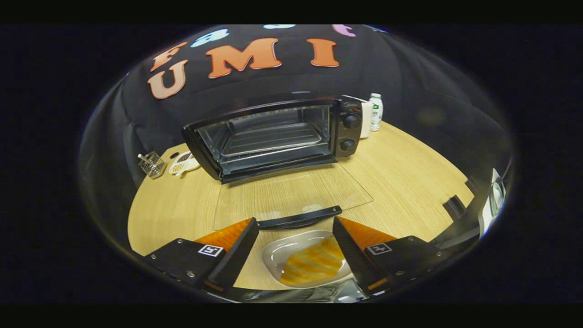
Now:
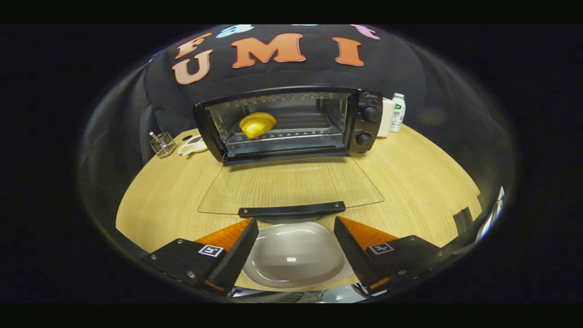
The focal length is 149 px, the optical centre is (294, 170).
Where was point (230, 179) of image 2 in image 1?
[231, 195]
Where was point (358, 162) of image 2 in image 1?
[345, 166]
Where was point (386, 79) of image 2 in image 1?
[361, 78]
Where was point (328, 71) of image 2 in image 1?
[305, 75]
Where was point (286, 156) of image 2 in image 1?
[279, 168]
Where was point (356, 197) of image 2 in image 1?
[349, 199]
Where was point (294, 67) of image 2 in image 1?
[271, 74]
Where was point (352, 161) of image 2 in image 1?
[340, 166]
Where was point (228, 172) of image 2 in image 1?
[227, 189]
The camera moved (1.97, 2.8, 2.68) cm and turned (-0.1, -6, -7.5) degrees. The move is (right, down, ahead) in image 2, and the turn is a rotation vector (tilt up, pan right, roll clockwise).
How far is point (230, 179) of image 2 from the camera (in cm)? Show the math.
Match in image 1: (231, 195)
Lens distortion: too large to triangulate
Depth by eye ≈ 31.4 cm
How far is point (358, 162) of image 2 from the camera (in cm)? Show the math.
Match in image 1: (345, 166)
Lens distortion: small
Without the rotation = (345, 166) rotated by (0.1, 6, 7.5) degrees = (363, 174)
Disparity in y = 174 − 162 = 12 px
Pixels from centre = 174 − 170 = 4 px
Depth = (focal length × move down − pixels from centre × move ahead) ÷ disparity = (149 × 2.8 − 4 × 2.68) ÷ 12 = (417.2 − 10.72) ÷ 12 = 406.48 ÷ 12 = 33.9 cm
